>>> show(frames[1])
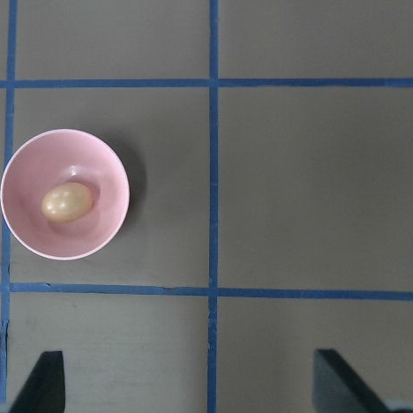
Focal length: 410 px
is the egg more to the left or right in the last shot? left
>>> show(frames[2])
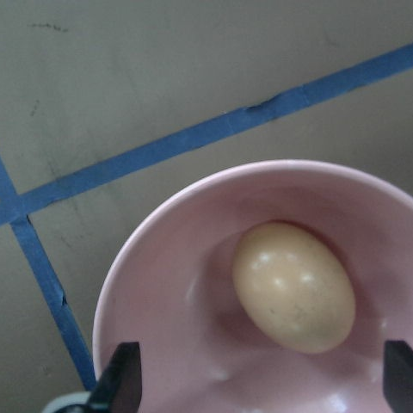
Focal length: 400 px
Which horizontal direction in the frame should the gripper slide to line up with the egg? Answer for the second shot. right
